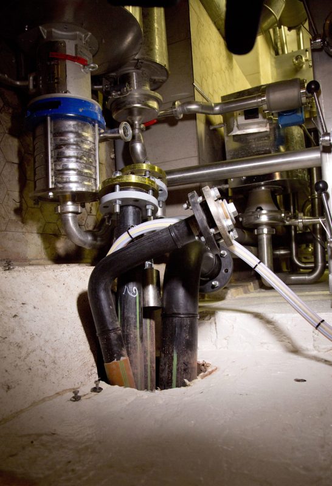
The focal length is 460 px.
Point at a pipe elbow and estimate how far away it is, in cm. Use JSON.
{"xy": [84, 235], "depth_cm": 178.7}
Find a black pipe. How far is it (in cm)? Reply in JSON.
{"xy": [131, 302], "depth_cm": 151.6}
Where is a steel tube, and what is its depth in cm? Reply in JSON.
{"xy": [245, 166], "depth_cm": 199.3}
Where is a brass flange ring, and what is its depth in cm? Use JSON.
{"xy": [128, 184], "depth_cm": 153.5}
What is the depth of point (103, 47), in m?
1.814
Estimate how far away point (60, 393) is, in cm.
134.3
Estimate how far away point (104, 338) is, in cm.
141.0
